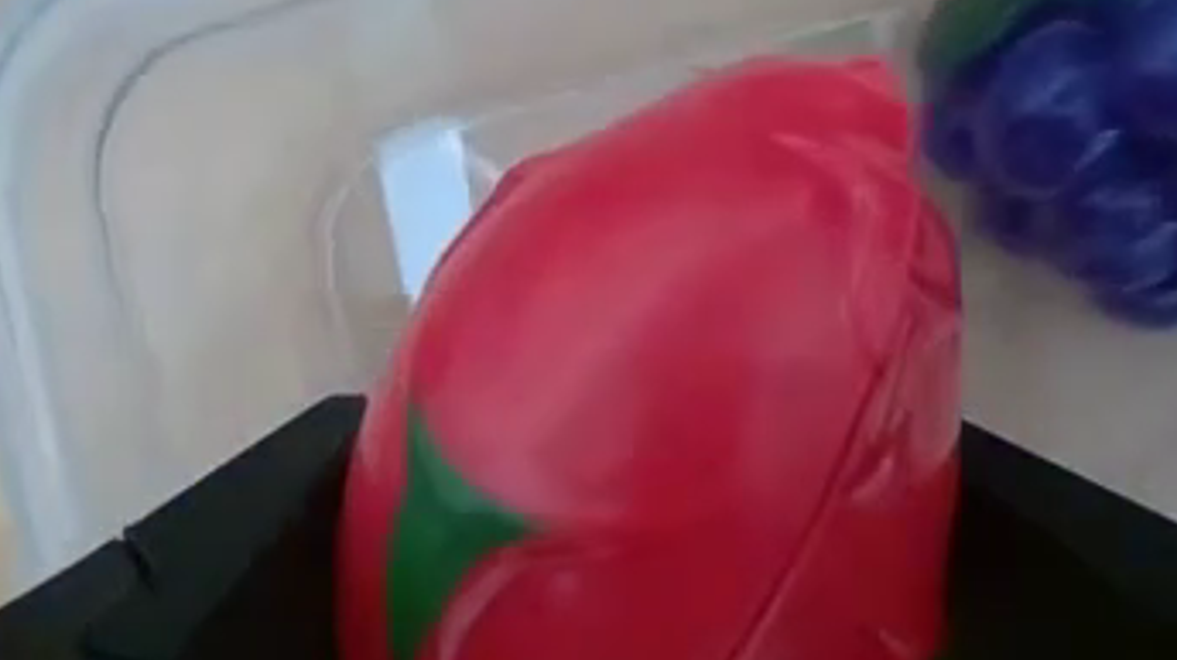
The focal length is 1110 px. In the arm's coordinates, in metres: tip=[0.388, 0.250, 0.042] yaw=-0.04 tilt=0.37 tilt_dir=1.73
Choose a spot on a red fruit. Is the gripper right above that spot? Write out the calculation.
Red fruit: at (651, 459)
Where the gripper would land: (634, 456)
Error right in the image: about 0.001 m
Error up in the image: about 0.005 m
Image right, in the arm's axes = (cos(yaw), sin(yaw)) = (cos(-0.04), sin(-0.04)) = (0.999, -0.040)
Image up, in the arm's axes = (-sin(yaw), cos(yaw)) = (0.040, 0.999)
Move = error right * image right + error up * image up = 0.001 * (0.999, -0.040) + 0.005 * (0.040, 0.999) = (0.001, 0.005) m
Target = tip + move = (0.388, 0.250) + (0.001, 0.005) = (0.389, 0.255) m
Length of the move = sqrt(0.001^2 + 0.005^2) = 0.005 m
Lined up (within 0.02 m)? 0.005 < 0.02, so yes
